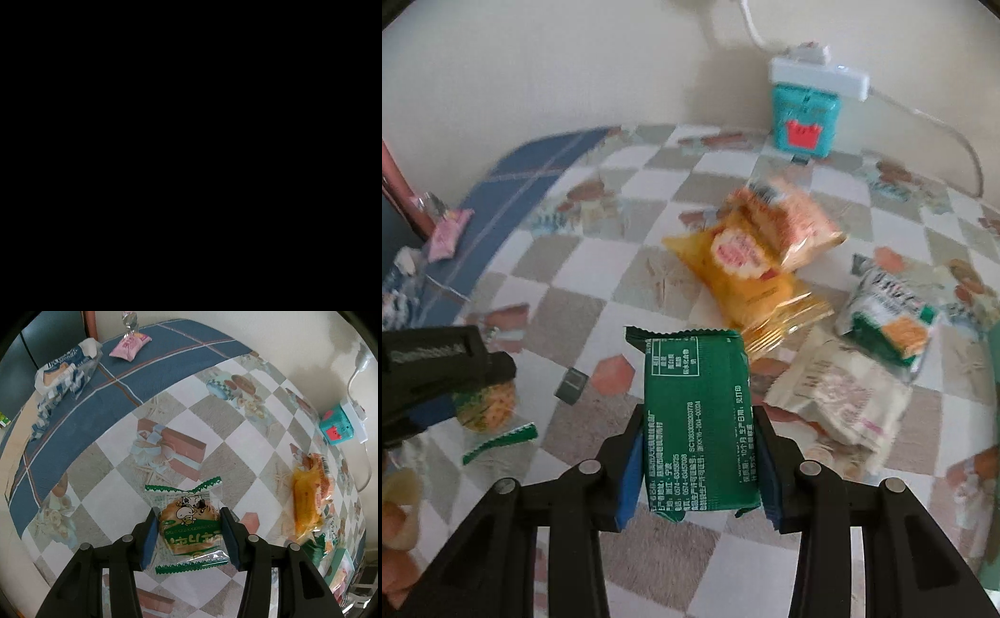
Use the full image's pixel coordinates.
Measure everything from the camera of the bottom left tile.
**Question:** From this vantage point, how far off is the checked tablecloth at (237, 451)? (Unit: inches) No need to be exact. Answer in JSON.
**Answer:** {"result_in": 7}

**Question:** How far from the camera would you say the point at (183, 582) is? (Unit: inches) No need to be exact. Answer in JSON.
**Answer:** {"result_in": 5}

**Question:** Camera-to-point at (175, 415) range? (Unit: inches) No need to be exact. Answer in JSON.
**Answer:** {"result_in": 7}

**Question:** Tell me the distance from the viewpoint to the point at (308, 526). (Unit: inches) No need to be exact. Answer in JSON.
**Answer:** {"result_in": 6}

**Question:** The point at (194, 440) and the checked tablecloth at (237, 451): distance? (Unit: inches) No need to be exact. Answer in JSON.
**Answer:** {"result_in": 2}

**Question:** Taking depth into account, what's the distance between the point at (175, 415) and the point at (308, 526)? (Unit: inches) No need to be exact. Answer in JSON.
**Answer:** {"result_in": 9}

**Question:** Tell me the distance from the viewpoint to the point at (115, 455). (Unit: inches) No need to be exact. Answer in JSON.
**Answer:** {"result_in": 6}

